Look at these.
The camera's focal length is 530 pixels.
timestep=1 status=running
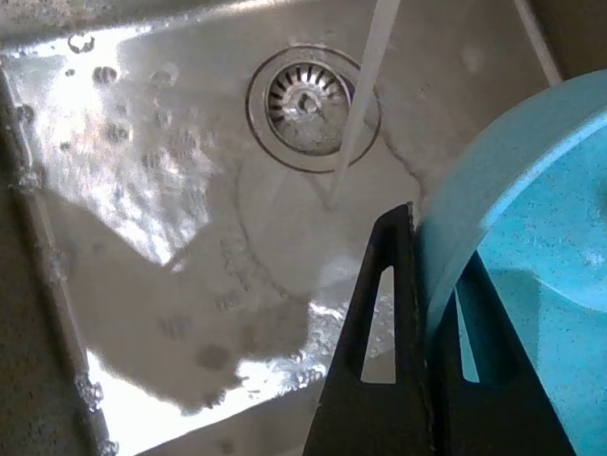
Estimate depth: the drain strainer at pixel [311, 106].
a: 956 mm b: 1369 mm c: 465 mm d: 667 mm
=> c
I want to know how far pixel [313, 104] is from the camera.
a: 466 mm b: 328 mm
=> a
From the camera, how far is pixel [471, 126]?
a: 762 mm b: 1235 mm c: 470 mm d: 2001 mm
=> c
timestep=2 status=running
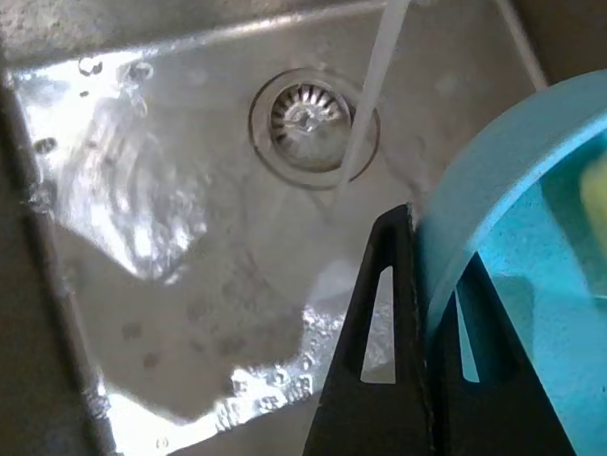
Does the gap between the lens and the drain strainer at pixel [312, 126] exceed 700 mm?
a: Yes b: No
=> b
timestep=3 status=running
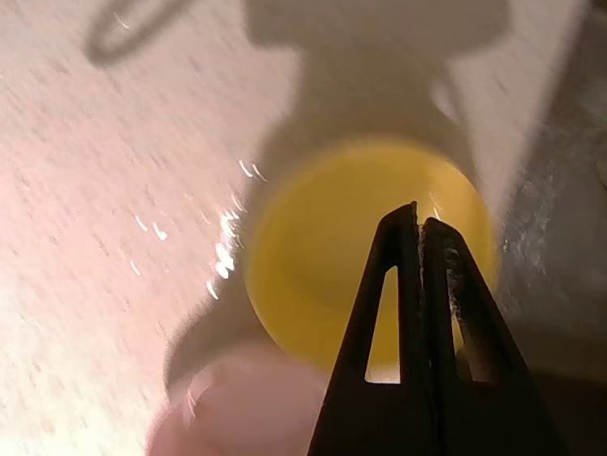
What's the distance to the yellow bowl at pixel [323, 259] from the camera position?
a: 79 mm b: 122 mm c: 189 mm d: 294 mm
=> d
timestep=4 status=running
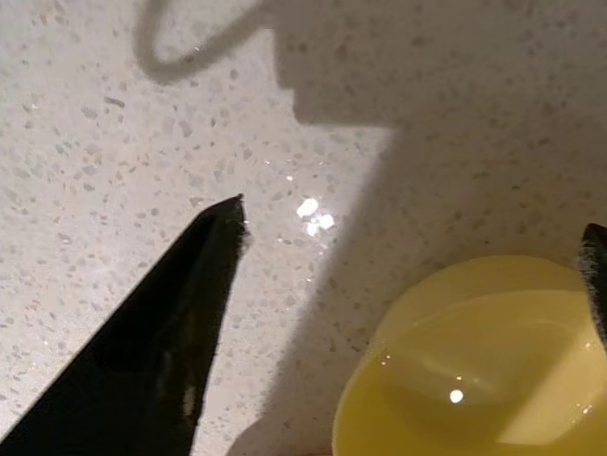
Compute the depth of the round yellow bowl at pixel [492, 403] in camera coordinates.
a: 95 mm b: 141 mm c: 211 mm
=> c
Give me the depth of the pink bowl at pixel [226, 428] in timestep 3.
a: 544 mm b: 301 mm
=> b
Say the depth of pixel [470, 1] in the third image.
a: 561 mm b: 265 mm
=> b
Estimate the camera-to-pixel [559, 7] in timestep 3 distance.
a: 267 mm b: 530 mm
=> a
